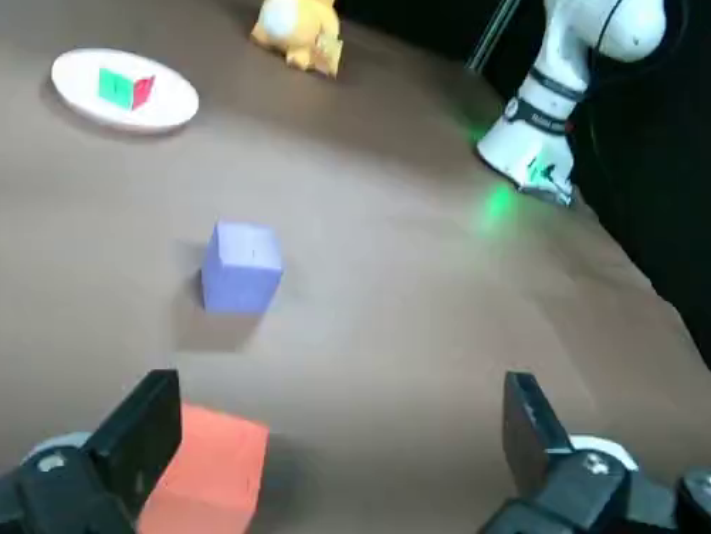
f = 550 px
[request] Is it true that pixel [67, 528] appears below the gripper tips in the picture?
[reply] Yep.
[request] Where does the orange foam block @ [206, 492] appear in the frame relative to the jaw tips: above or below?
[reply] Below.
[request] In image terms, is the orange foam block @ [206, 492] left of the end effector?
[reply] Yep.
